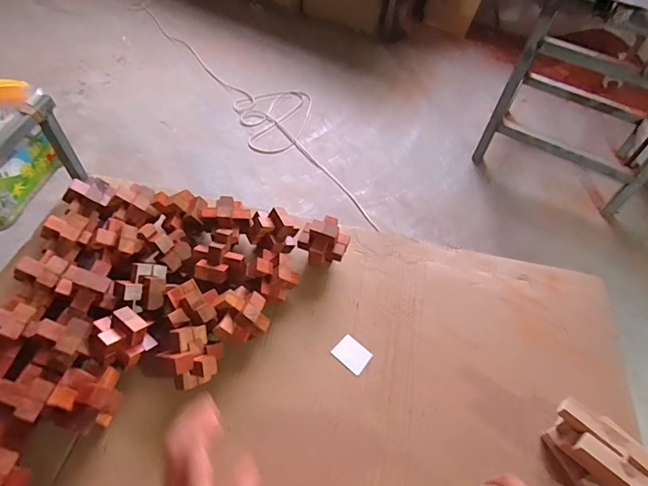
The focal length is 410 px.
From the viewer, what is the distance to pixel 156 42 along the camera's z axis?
242.9cm

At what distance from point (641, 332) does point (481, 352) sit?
1.33 m

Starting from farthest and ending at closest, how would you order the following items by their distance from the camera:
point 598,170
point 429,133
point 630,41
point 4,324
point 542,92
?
point 542,92, point 429,133, point 598,170, point 630,41, point 4,324

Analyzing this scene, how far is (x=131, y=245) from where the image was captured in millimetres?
636

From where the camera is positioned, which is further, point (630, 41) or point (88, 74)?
point (88, 74)

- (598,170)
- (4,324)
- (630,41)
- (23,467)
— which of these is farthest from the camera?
(598,170)

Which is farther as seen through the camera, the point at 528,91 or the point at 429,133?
the point at 528,91

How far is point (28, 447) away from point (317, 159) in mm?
1664

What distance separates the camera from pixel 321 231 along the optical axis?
0.67m

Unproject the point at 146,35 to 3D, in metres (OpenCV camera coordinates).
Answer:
(-1.056, -1.236, 2.464)

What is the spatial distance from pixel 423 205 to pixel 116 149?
1453mm

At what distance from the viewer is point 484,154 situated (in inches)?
82.65

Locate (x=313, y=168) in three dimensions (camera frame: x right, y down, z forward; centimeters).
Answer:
(-5.1, -35.5, 196.9)

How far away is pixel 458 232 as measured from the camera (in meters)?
1.85

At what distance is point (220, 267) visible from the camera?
63.8 centimetres

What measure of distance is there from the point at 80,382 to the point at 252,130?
1.67 meters

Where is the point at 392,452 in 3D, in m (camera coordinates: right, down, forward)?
(0.092, 0.284, 0.561)

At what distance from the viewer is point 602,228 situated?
1.94 m

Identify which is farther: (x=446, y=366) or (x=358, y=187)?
(x=358, y=187)

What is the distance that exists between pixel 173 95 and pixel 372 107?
1121 millimetres

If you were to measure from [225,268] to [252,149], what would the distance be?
1.43 m

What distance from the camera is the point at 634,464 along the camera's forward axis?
52.5 cm

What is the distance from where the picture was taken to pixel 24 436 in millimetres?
504
